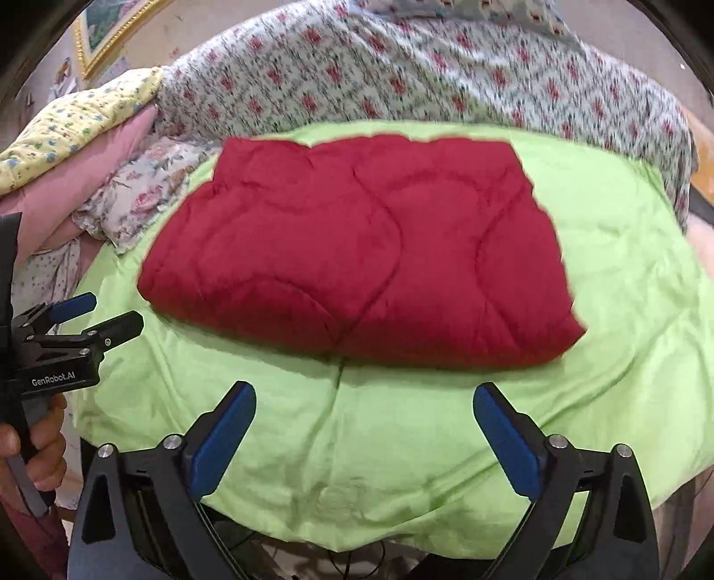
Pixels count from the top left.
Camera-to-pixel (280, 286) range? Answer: about 21.8 cm
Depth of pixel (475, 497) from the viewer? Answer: about 13.8 cm
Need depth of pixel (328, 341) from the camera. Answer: about 22.4 cm
